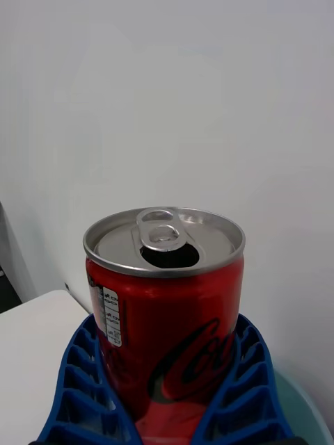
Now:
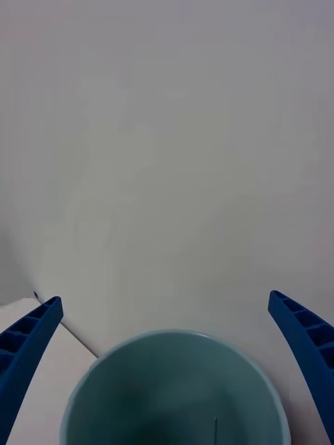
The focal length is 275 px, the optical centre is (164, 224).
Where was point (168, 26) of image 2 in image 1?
out of view
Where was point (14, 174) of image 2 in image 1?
[38, 169]
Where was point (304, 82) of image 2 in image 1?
out of view
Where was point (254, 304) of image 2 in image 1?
[299, 323]
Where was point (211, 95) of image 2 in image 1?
[248, 77]
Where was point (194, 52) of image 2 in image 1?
[226, 25]
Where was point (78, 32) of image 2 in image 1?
[92, 13]
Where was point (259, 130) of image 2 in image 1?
[310, 118]
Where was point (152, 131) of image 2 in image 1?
[176, 122]
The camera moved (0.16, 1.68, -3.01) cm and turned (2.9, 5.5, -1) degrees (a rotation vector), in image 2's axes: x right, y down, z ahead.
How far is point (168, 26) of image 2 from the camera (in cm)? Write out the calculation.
Match in image 1: out of view, so can't triangulate
Depth by eye ≈ 23.6 cm
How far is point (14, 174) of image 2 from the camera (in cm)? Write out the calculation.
Match in image 1: (38, 169)
Lens distortion: small
With the camera's turn undone = (38, 169) rotated by (-2.9, -5.5, 1) degrees = (7, 178)
Disparity in x = 7 - 14 = -7 px, too small to triangulate
Depth by eye ≈ 61.2 cm
